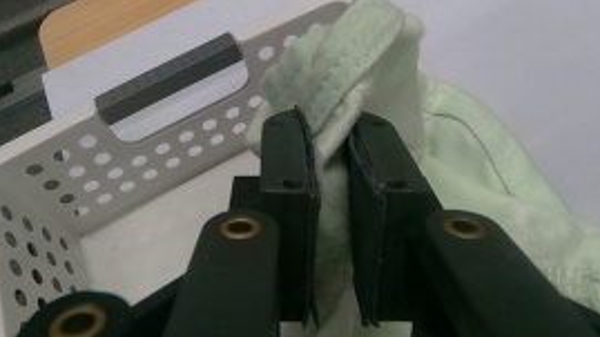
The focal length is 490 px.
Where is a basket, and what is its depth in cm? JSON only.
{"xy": [27, 190], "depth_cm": 24.6}
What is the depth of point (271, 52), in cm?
25.9
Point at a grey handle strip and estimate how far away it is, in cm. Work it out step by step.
Pixel: (170, 74)
Opposite edges: (99, 113), (237, 44)
Apparent span = √((237 - 99)² + (113 - 44)²) = 154 px
True span ≈ 7.7 cm
Depth = focal length · true span / apparent span = 490 · 7.7 / 154 = 24.5 cm
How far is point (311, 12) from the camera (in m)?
0.252
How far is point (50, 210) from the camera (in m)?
0.261
